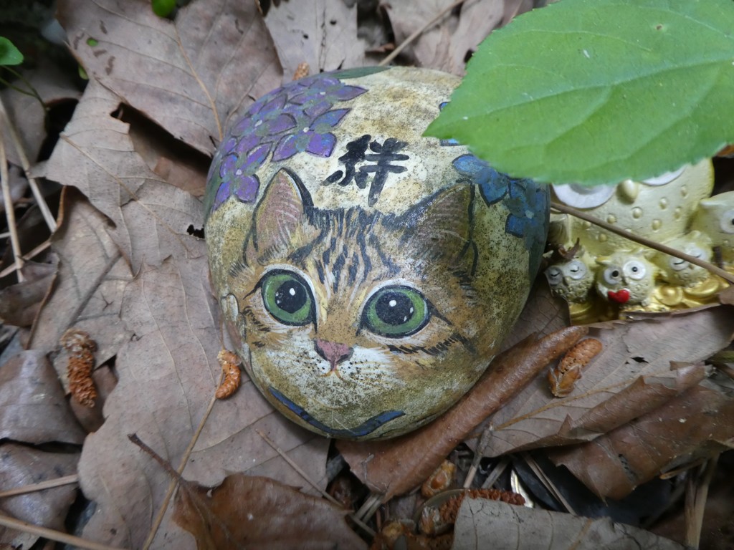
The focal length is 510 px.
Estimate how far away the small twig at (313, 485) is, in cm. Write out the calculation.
Edge pixels: (255, 430), (373, 536)
Physical size ≈ 5.2 cm
Size in pixels = √((373 − 255)² + (536 − 430)²) = 159 px
Distance = focal length × physical size ÷ size in pixels = 510 × 5.2 ÷ 159 = 16.7 cm
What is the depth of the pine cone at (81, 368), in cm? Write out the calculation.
Edge pixels: (78, 329), (80, 405)
Physical size ≈ 2.8 cm
Size in pixels = √((80 − 78)² + (405 − 329)²) = 76 px
Distance = focal length × physical size ÷ size in pixels = 510 × 2.8 ÷ 76 = 18.8 cm
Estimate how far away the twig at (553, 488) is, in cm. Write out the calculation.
Edge pixels: (524, 454), (573, 515)
Physical size ≈ 2.7 cm
Size in pixels = √((573 − 524)² + (515 − 454)²) = 78 px
Distance = focal length × physical size ÷ size in pixels = 510 × 2.7 ÷ 78 = 17.7 cm
